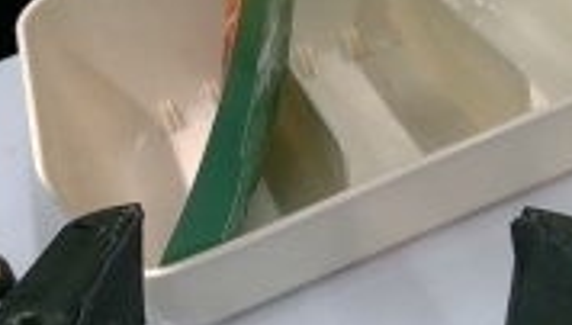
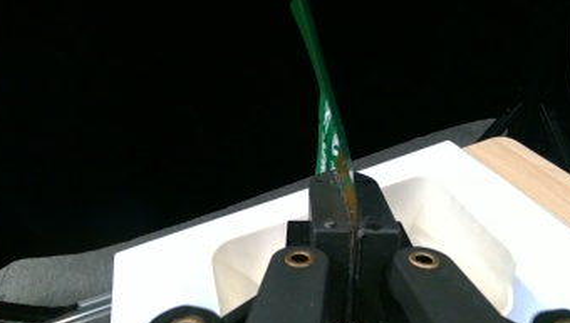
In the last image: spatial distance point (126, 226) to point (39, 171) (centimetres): 30
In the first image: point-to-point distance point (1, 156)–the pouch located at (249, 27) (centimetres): 25
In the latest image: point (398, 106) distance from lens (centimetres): 118
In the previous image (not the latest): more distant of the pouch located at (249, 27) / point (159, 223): point (159, 223)
